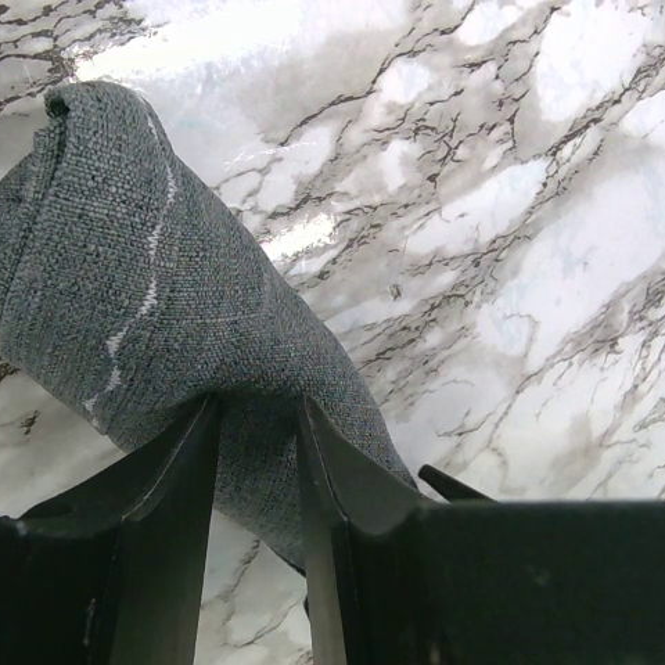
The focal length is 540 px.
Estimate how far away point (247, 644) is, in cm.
23.2
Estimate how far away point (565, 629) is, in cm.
2.9
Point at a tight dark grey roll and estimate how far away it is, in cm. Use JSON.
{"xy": [151, 304], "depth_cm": 12.5}
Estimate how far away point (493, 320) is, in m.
0.24
